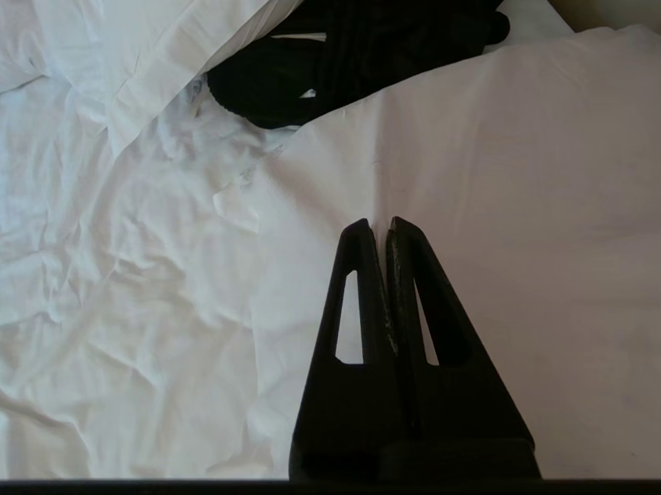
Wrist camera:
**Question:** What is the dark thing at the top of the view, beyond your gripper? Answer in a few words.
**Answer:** A black fabric item, apparently clothing

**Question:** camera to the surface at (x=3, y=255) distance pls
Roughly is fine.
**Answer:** 63 centimetres

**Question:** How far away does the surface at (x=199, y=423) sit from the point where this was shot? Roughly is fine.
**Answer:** 45 centimetres

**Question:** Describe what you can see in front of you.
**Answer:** My black gripper, with two tapered fingers, is pointing over rumpled white bedding. A black fabric item with some white details lies at the top of the view, partly behind the white fabric.

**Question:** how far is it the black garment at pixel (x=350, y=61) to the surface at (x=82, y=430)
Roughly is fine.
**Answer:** 50 centimetres

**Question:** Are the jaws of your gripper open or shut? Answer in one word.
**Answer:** Shut

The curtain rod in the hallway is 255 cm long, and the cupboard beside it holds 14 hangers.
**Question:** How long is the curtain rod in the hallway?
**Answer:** The curtain rod in the hallway is 255 cm long.

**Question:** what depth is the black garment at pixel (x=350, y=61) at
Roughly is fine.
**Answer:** 51 centimetres

